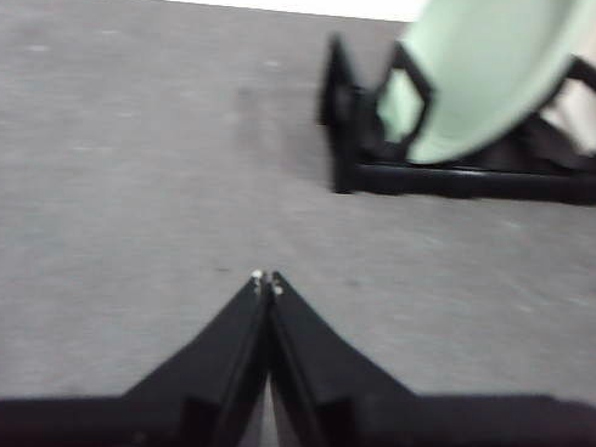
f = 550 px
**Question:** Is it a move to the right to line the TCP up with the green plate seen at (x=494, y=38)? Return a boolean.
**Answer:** true

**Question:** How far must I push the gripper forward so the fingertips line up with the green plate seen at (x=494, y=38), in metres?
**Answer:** 0.297

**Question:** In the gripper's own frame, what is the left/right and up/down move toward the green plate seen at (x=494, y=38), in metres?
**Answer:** right by 0.164, up by 0.027

